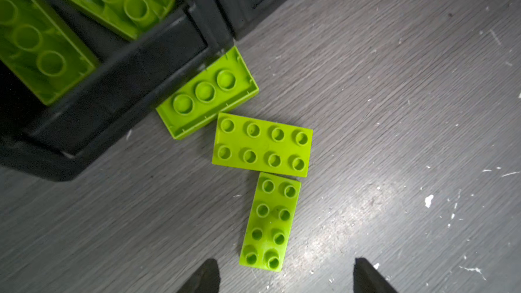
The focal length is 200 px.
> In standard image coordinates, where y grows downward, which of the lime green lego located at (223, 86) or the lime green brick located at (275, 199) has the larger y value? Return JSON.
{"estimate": "the lime green brick"}
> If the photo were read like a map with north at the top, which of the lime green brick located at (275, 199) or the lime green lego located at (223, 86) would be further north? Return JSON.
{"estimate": "the lime green lego"}
